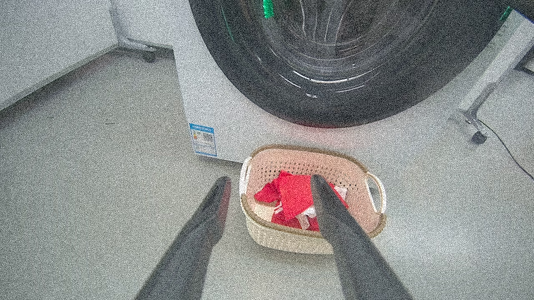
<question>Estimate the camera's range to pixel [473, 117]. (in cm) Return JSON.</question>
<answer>{"estimate_cm": 101.3}</answer>
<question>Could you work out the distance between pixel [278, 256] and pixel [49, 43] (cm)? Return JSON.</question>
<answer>{"estimate_cm": 107.3}</answer>
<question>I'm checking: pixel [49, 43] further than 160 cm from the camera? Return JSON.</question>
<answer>{"estimate": false}</answer>
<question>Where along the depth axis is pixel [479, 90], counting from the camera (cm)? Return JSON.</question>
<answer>{"estimate_cm": 94.3}</answer>
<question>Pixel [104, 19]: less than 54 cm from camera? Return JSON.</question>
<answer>{"estimate": false}</answer>
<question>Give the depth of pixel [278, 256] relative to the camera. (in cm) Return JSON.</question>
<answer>{"estimate_cm": 43.9}</answer>
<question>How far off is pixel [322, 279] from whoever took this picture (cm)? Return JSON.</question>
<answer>{"estimate_cm": 43.1}</answer>
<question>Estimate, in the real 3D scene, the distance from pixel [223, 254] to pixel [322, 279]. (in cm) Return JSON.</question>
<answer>{"estimate_cm": 21.8}</answer>
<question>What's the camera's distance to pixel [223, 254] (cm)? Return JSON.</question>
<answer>{"estimate_cm": 41.4}</answer>
